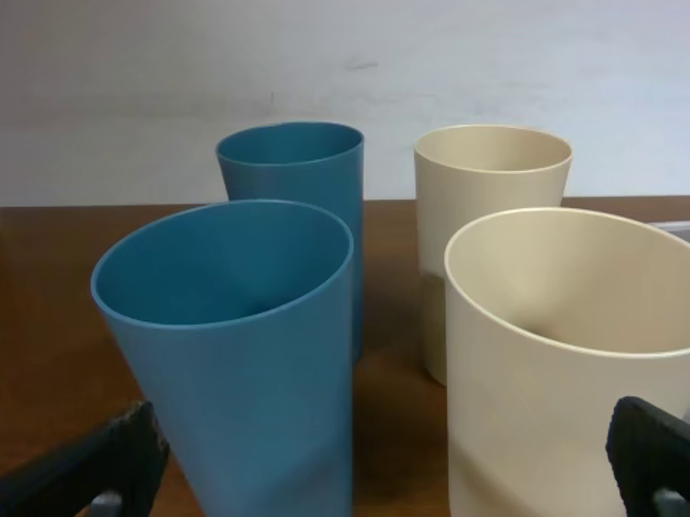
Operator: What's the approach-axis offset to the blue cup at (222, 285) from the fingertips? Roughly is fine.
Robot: Approximately 0.11 meters.
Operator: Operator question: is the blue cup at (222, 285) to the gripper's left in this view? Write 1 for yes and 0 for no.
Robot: 1
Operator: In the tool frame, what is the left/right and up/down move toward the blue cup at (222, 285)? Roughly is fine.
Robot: Left 0.07 meters, then down 0.03 meters.
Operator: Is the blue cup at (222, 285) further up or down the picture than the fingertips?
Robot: Up.
